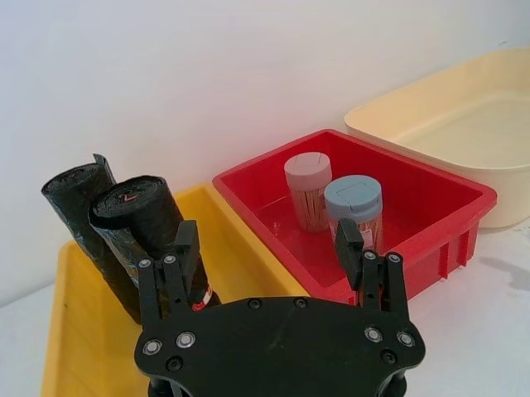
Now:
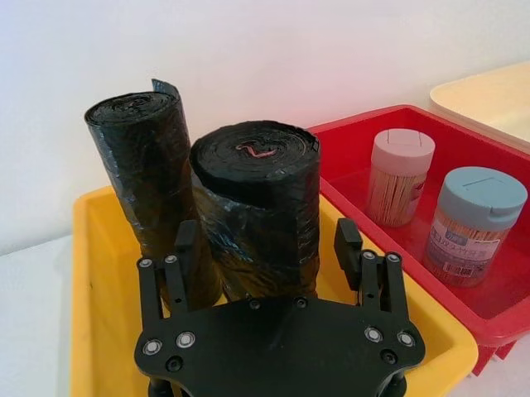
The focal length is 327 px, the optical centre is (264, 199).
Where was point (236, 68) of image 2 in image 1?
[172, 127]
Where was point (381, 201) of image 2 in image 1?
[301, 213]
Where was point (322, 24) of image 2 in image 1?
[238, 80]
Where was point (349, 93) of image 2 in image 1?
[278, 127]
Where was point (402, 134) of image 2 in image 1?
[307, 157]
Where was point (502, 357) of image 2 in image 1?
hidden
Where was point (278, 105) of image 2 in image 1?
[216, 148]
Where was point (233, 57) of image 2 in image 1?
[167, 120]
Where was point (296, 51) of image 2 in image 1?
[221, 105]
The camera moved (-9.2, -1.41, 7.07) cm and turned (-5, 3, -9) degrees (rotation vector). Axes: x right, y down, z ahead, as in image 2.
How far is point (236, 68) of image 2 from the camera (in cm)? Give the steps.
Same point in image 1: (172, 127)
Lens distortion: small
Corrected for the turn = (172, 127) rotated by (5, -3, 9) degrees = (166, 80)
Shift in x = 166 - 236 = -70 px
Pixels from centre = 166 - 264 = -98 px
Depth = (focal length * move right - pixels from centre * move ahead) / shift = (327 * (-9.2) - (-98) * 7.07) / (-70) = (-3008.4 - (-692.86)) / (-70) = -2315.54 / (-70) = 33.1 cm
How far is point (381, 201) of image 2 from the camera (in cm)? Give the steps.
Same point in image 1: (301, 213)
Lens distortion: small
Corrected for the turn = (301, 213) rotated by (5, -3, 9) degrees = (283, 189)
Shift in x = 283 - 381 = -98 px
Pixels from centre = 283 - 264 = 19 px
Depth = (focal length * move right - pixels from centre * move ahead) / shift = (327 * (-9.2) - 19 * 7.07) / (-98) = (-3008.4 - 134.33) / (-98) = -3142.73 / (-98) = 32.1 cm
